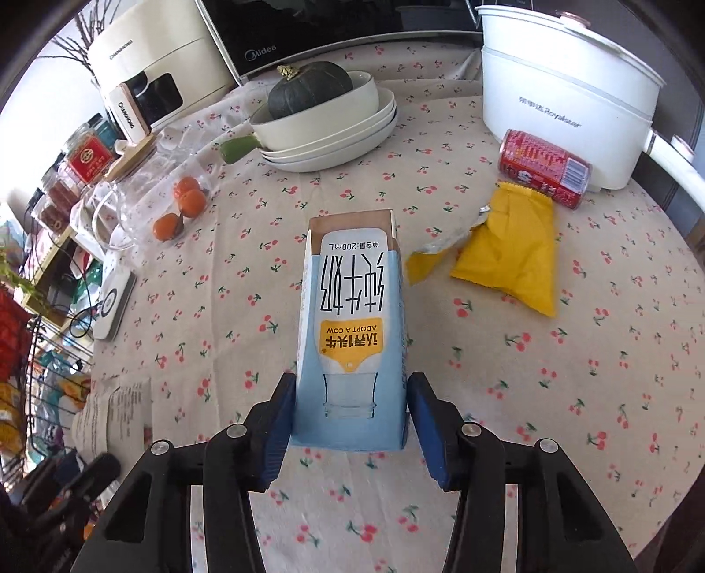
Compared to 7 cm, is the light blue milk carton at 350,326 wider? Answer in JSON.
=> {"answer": false}
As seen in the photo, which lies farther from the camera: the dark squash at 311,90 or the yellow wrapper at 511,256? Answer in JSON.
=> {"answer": "dark squash"}
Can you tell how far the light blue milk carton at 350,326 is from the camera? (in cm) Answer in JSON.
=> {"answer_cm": 10.8}
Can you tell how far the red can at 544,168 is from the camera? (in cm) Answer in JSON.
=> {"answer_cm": 16.4}
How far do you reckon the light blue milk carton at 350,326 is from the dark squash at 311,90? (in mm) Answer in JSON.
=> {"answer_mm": 250}
